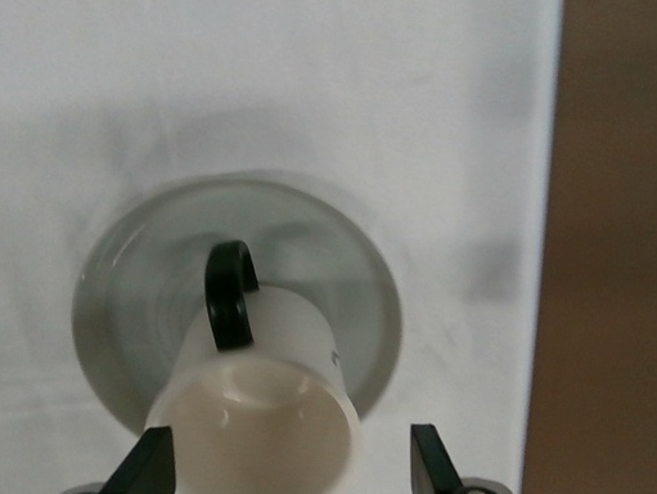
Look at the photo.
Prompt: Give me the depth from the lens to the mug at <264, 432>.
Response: It's roughly 11.0 in from the lens.

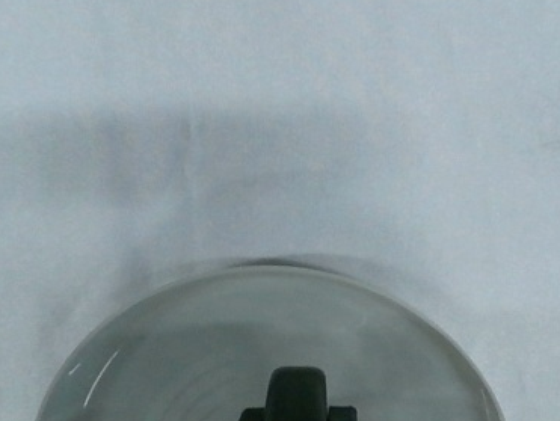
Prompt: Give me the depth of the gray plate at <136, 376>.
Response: It's roughly 8.9 in from the lens.

